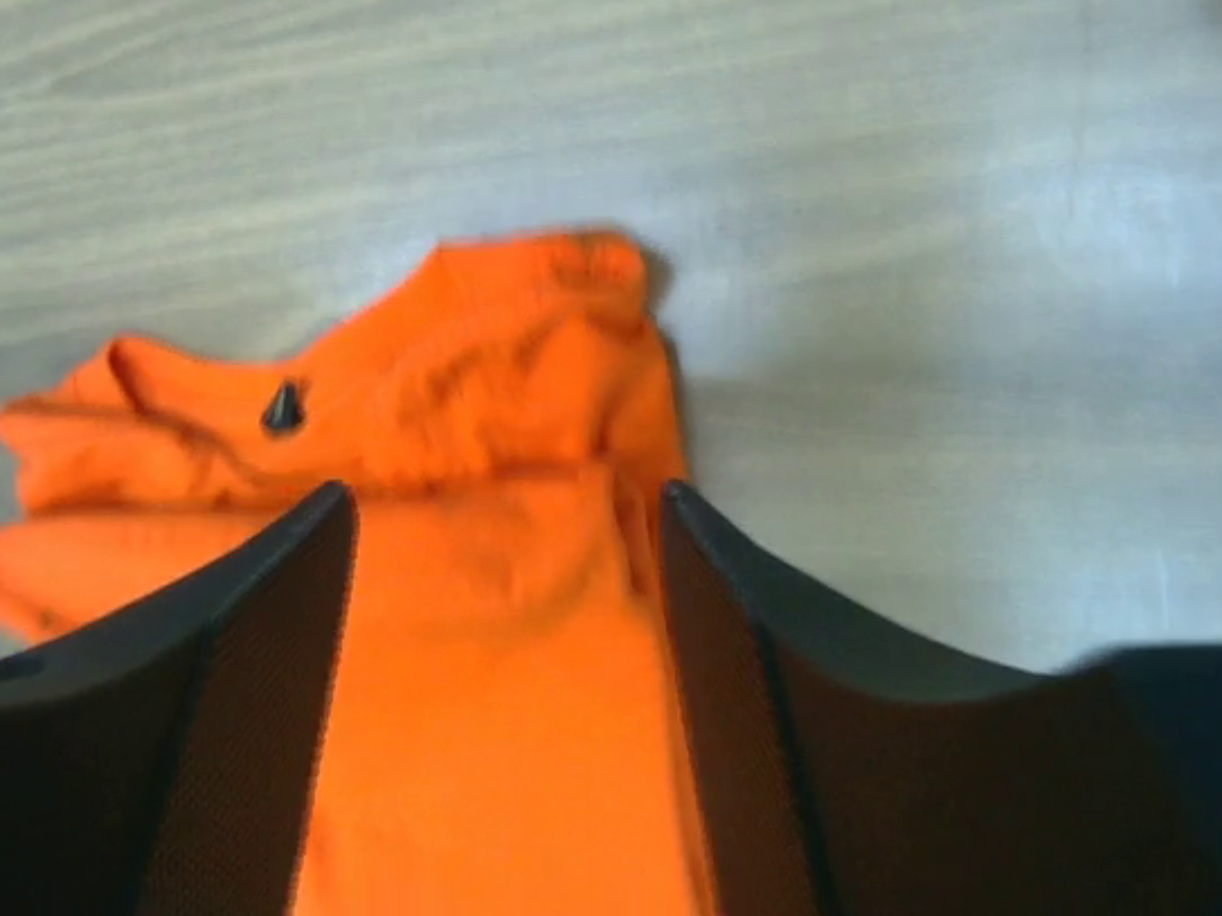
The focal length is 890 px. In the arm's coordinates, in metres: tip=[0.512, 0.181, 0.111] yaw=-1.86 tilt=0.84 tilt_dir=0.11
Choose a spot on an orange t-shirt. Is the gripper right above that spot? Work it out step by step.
Orange t-shirt: pixel (464, 446)
Spot straight below the gripper: (635, 427)
Offset right in the picture: about -0.044 m
Offset up in the picture: about -0.007 m
Picture right, in the arm's axes = (cos(yaw), sin(yaw)) = (cos(-1.86), sin(-1.86)) = (-0.285, -0.958)
Picture up, in the arm's axes = (-sin(yaw), cos(yaw)) = (0.958, -0.285)
Move = offset right * picture right + offset up * picture up = -0.044 * (-0.285, -0.958) + (-0.007) * (0.958, -0.285) = (0.006, 0.044) m
Goal = tip + move = (0.512, 0.181) + (0.006, 0.044) = (0.518, 0.225) m
Distance to move = sqrt(0.006^2 + 0.044^2) = 0.044 m
Lined up (within 0.02 m)? 0.044 >= 0.02, so no
